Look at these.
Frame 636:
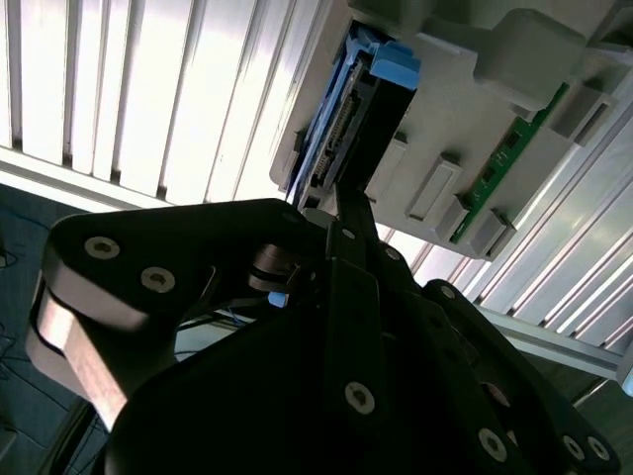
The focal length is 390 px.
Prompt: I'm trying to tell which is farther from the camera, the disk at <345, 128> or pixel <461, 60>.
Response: Pixel <461, 60>

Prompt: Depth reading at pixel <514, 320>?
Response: Around 403mm

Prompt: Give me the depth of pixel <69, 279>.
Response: Around 72mm

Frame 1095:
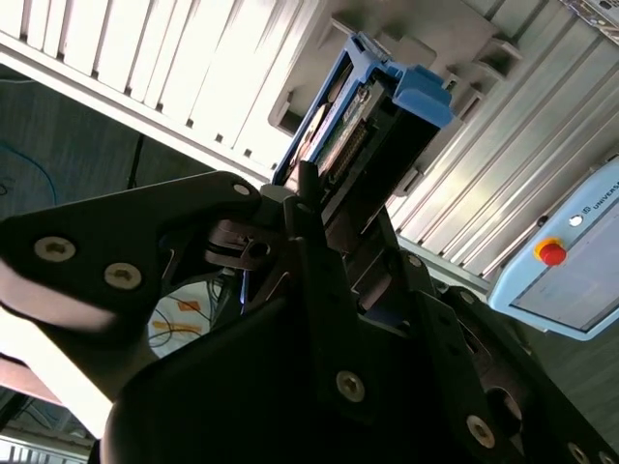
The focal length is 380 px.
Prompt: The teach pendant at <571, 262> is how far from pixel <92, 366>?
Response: Around 614mm

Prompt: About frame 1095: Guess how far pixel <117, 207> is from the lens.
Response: Around 85mm

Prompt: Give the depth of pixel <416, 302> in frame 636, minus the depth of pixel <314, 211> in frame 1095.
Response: -20mm

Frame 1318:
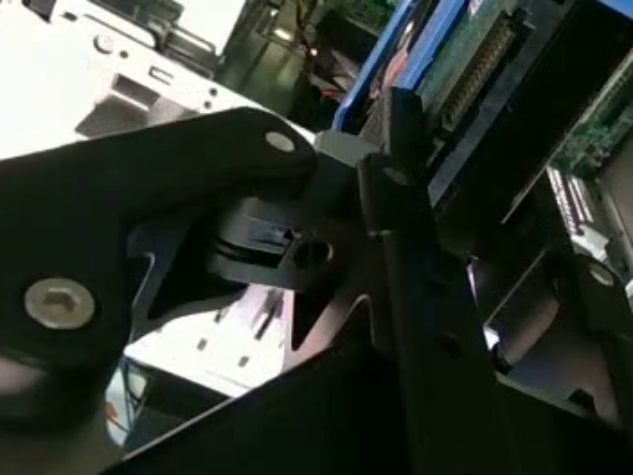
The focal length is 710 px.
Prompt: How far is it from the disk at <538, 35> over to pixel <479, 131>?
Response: Around 20mm

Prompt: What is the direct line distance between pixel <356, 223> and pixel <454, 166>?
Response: Around 30mm

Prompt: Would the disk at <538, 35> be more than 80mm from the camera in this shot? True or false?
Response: True

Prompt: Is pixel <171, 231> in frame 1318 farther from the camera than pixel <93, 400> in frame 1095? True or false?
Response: True

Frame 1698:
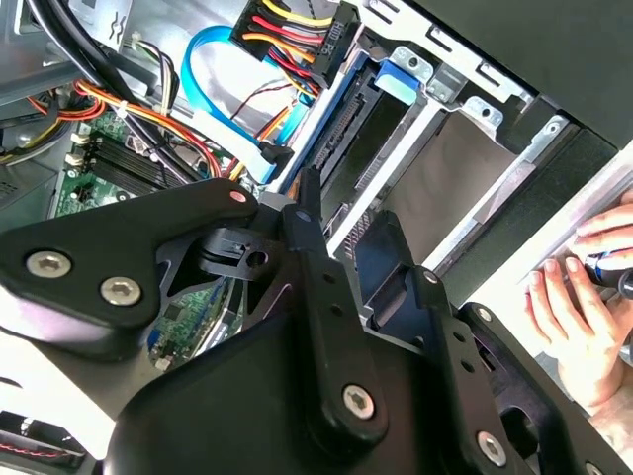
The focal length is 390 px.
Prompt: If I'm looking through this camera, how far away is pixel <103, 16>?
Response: Around 228mm

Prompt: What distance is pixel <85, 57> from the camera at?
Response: Around 200mm

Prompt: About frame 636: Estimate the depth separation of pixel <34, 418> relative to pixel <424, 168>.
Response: Around 1619mm

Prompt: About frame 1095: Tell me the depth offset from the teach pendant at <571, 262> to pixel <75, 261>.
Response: Around -459mm

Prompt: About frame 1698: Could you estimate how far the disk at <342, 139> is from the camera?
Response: Around 168mm

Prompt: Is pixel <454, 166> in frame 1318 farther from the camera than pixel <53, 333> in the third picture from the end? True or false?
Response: True

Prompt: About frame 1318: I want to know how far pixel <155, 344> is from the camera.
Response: Around 661mm

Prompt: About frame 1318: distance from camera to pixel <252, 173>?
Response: Around 105mm

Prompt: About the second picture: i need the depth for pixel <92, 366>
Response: Around 66mm

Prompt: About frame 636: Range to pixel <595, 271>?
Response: Around 367mm

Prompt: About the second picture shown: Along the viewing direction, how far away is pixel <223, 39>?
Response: Around 424mm

